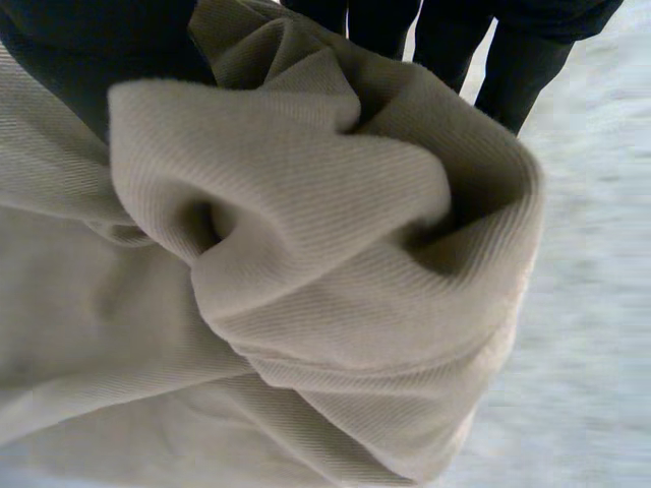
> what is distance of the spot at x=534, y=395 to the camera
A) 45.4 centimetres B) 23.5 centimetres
A
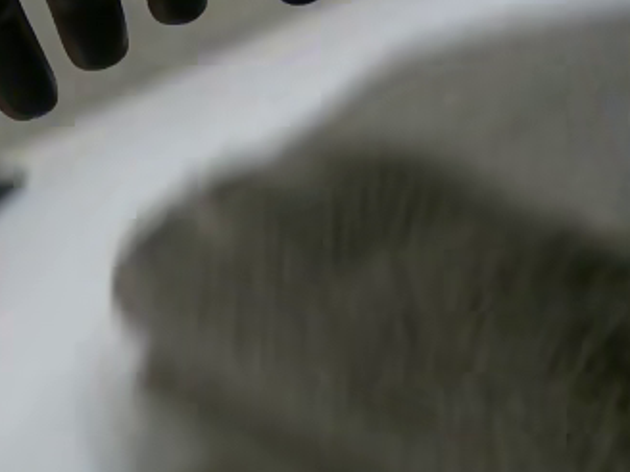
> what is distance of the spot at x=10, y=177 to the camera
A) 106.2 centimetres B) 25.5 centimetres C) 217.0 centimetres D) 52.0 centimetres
D
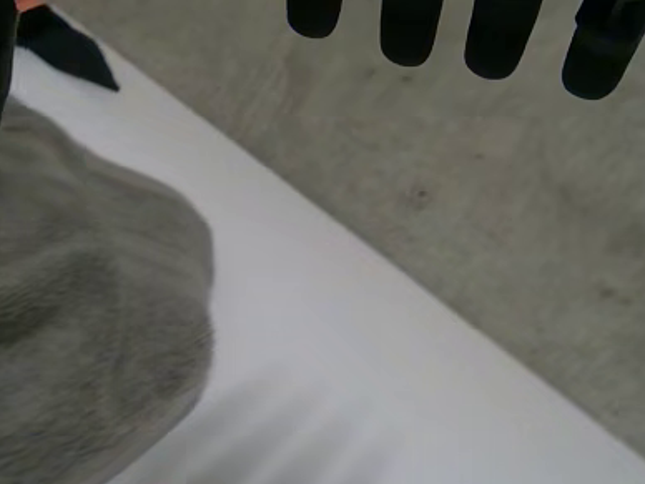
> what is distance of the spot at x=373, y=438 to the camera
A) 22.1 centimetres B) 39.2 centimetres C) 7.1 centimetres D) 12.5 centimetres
B
